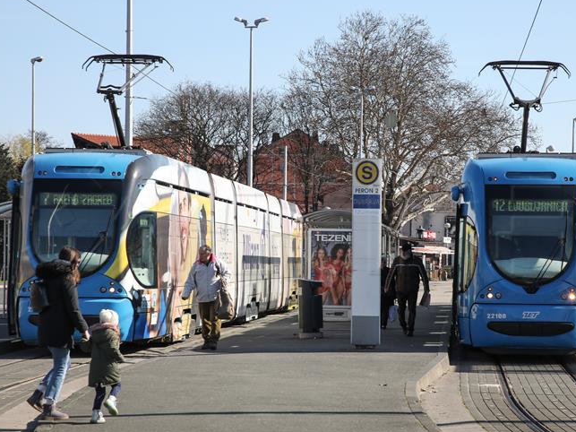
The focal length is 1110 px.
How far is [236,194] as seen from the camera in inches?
1012

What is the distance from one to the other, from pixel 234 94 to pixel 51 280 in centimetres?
6558

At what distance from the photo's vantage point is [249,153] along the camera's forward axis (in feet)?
164

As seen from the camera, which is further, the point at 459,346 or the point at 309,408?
the point at 459,346

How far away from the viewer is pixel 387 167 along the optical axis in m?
62.2

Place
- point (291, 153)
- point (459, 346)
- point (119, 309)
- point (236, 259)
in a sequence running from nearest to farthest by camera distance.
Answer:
point (119, 309) → point (459, 346) → point (236, 259) → point (291, 153)

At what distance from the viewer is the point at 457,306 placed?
61.2 ft

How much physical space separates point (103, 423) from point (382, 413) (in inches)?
105

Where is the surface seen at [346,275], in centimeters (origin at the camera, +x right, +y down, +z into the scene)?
(134, 137, 2559)

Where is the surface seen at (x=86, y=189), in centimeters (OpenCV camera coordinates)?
(-316, -41, 1749)

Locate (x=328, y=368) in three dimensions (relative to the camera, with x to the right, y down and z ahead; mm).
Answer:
(537, 2036, 14831)

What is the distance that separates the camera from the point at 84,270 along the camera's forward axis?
16.9 meters

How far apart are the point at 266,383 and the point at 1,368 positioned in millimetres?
4568

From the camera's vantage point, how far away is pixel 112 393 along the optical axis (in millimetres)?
10320

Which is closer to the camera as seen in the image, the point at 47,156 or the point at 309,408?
the point at 309,408

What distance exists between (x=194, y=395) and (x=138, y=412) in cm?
133

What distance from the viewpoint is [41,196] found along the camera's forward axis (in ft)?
57.5

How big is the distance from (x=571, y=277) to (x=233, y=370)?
18.7ft

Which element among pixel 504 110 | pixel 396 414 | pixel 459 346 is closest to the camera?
pixel 396 414

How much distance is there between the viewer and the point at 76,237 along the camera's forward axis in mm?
17231

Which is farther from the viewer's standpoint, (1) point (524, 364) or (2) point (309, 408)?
(1) point (524, 364)

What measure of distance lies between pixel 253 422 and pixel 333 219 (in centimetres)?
1994

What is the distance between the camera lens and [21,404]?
11.5 m
